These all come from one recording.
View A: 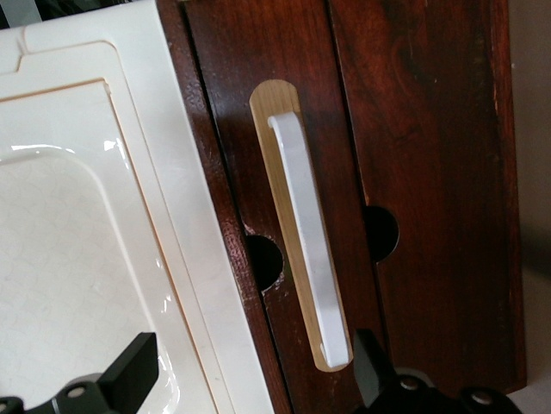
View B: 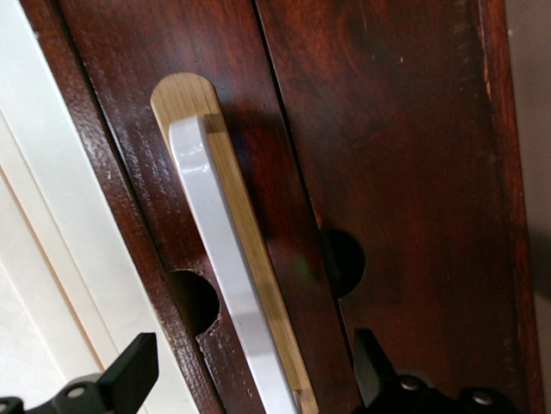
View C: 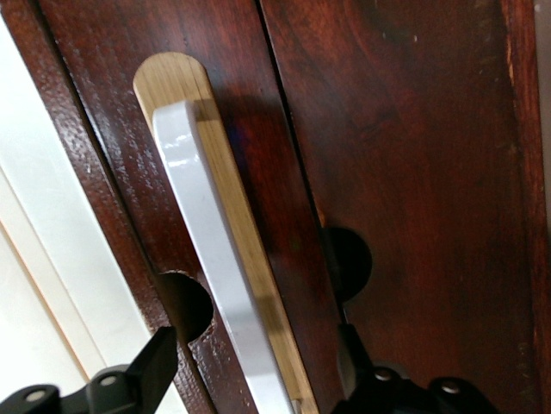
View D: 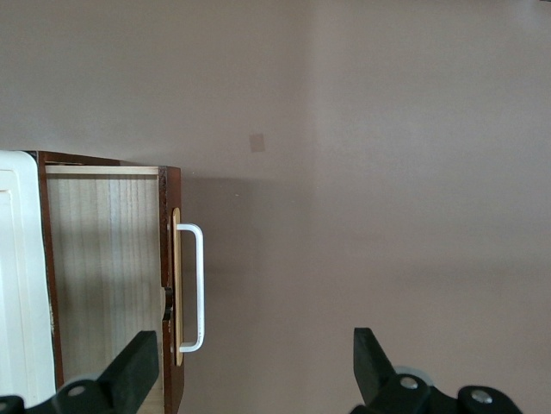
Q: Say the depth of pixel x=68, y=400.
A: approximately 9.8 cm
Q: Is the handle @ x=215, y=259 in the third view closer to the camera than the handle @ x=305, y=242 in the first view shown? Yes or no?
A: yes
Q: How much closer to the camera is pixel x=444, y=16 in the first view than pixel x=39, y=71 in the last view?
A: 33.4 cm
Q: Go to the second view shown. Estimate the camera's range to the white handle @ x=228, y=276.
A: approximately 14.3 cm
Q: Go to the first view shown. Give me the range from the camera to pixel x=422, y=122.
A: approximately 21.5 cm
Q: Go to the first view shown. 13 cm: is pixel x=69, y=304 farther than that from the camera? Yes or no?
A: yes
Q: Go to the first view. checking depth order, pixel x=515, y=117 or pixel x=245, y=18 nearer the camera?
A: pixel x=245, y=18
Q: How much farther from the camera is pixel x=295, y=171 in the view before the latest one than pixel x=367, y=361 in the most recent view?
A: 3.2 cm
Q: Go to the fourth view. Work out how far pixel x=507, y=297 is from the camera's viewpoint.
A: approximately 62.3 cm
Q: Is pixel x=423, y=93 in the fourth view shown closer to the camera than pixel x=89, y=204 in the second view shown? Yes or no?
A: no
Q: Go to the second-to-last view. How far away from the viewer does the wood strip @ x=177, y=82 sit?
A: approximately 13.5 cm
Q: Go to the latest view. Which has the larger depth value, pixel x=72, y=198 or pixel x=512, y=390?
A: pixel x=512, y=390
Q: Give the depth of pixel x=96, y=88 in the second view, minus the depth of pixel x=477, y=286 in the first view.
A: -9.7 cm
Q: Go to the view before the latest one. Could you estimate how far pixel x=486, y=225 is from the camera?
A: approximately 16.5 cm
